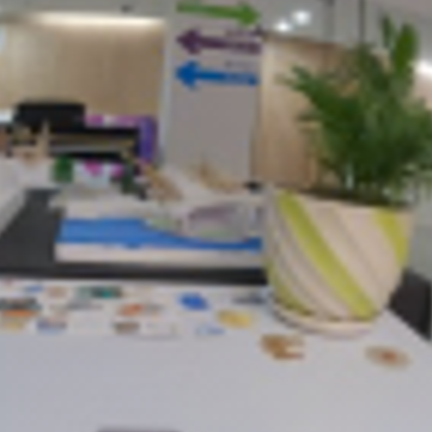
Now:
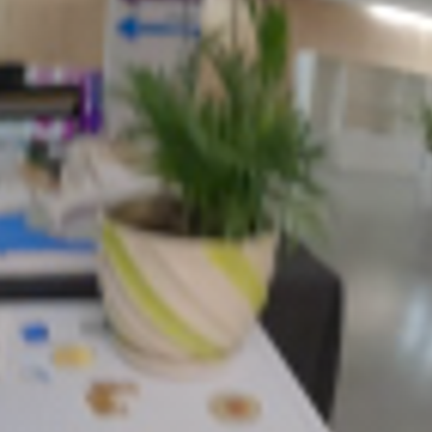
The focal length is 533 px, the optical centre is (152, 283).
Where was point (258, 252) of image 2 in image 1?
[408, 222]
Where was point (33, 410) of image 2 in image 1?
[218, 354]
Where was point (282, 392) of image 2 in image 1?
[422, 349]
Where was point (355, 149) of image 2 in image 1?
hidden
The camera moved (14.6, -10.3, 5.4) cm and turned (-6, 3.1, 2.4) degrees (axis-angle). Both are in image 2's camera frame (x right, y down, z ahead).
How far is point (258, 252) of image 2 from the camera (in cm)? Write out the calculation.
In image 1: (408, 222)
Lens distortion: too large to triangulate
Depth by eye ≈ 47.1 cm
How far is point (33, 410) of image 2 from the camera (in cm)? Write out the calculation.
In image 1: (218, 354)
Lens distortion: too large to triangulate
Depth by eye ≈ 46.8 cm
